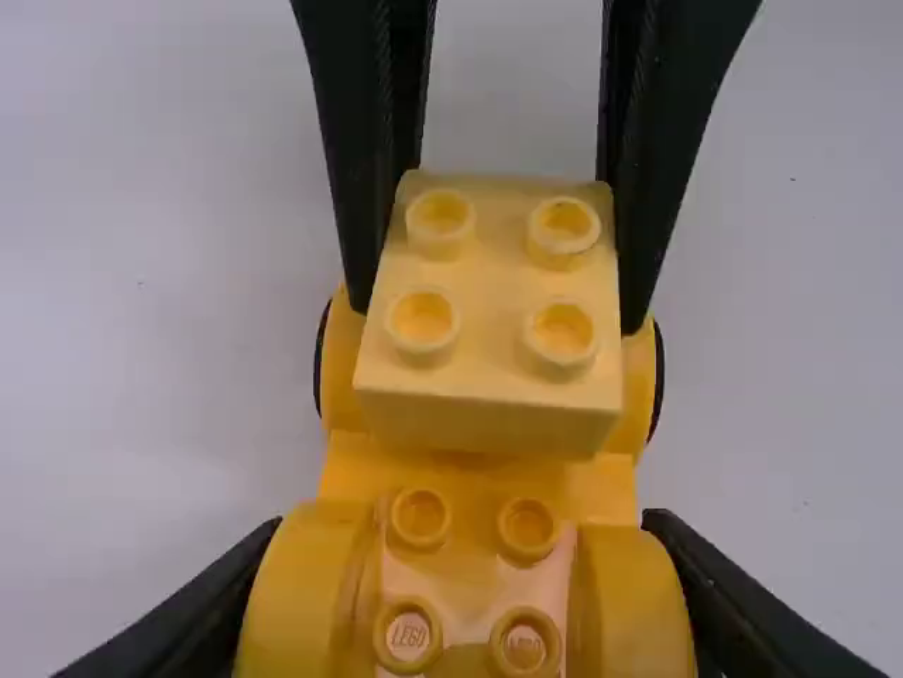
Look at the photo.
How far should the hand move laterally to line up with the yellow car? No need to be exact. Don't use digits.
right two millimetres
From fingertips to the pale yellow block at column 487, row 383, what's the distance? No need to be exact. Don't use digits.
thirty-eight millimetres
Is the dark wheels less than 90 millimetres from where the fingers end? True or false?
true
